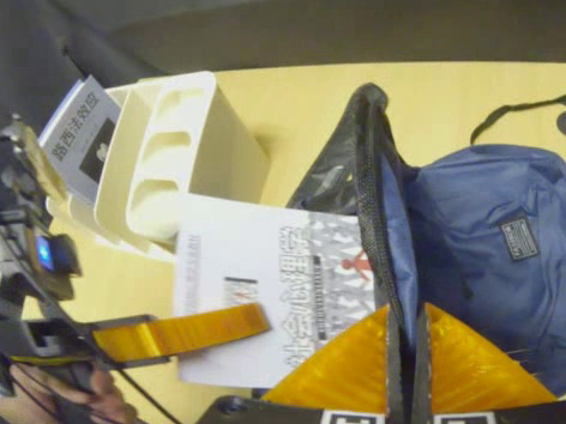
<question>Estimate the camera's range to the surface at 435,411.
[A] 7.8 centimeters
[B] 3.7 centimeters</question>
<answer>[A] 7.8 centimeters</answer>
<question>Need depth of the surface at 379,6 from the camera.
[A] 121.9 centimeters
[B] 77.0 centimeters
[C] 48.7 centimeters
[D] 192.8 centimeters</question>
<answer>[C] 48.7 centimeters</answer>
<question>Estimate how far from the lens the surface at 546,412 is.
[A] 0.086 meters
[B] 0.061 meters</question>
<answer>[B] 0.061 meters</answer>
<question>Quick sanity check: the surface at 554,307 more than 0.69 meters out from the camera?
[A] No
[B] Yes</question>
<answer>[A] No</answer>
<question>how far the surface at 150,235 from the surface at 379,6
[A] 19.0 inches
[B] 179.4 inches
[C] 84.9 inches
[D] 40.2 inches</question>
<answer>[A] 19.0 inches</answer>
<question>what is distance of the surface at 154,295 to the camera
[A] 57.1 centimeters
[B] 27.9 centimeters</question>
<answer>[A] 57.1 centimeters</answer>
